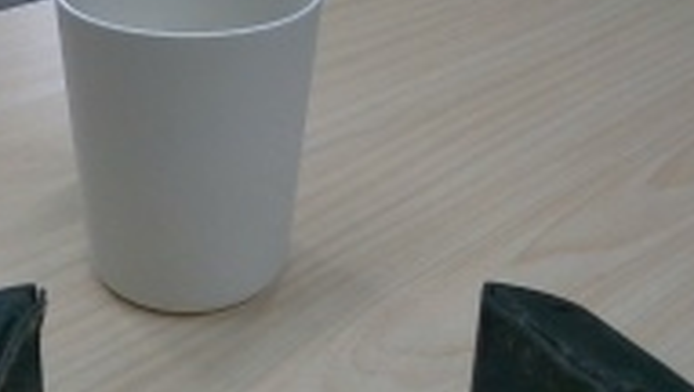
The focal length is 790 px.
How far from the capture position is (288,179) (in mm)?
243

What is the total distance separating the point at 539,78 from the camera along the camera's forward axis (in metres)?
0.428

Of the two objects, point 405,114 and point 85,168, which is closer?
point 85,168

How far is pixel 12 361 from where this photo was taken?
0.079m

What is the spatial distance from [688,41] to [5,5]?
78.21 inches

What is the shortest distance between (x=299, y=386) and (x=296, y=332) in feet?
0.076

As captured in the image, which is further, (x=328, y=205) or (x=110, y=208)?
(x=328, y=205)

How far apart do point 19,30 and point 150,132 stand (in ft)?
0.895

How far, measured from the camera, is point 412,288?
0.275 meters

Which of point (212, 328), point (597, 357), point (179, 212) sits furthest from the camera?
point (212, 328)

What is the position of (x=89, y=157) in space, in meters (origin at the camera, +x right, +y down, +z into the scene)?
(-0.075, -0.012, 0.224)

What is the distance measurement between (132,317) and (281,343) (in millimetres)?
49

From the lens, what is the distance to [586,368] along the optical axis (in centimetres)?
8.4

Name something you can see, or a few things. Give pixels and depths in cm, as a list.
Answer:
- white cup (187, 117): 20.4 cm

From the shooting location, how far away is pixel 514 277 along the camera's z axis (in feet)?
0.939

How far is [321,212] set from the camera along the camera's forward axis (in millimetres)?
308

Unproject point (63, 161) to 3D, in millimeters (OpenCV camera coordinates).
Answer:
(-119, -15, 320)

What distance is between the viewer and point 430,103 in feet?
1.290
